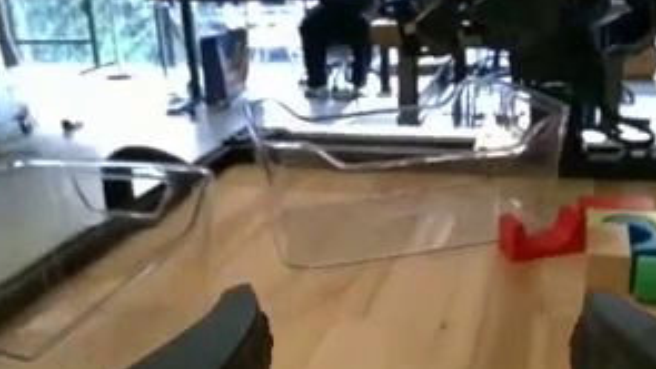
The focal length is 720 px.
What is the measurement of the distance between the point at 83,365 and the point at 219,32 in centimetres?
387.6

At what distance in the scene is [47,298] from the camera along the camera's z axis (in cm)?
54.4

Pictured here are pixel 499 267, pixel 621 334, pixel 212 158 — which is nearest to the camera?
pixel 621 334

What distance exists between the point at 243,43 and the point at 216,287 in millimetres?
3804

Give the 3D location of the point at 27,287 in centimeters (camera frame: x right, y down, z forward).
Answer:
(-22.2, 7.7, 53.7)

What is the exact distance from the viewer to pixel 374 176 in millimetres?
736

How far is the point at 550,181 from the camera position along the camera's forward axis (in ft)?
2.203

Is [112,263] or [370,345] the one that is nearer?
[370,345]

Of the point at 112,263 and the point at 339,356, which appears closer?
the point at 339,356

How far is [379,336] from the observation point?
453 mm

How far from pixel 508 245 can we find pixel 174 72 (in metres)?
3.913

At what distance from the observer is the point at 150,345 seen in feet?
1.535

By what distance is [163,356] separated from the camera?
0.082 metres

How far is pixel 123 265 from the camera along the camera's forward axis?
0.587 metres

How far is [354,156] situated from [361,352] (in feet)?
1.266

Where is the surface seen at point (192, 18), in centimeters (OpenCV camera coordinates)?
(-76.2, -93.4, 411.8)

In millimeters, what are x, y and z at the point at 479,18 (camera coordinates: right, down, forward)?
(120, -131, 568)

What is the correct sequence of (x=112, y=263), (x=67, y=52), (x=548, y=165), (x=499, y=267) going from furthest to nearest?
(x=67, y=52), (x=548, y=165), (x=112, y=263), (x=499, y=267)

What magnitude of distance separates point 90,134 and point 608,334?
414.3 cm

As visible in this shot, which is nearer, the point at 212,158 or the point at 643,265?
the point at 643,265

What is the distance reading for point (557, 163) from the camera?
0.700 metres

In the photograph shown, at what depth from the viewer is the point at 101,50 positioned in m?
4.152

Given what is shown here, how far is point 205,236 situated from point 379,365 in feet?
0.838
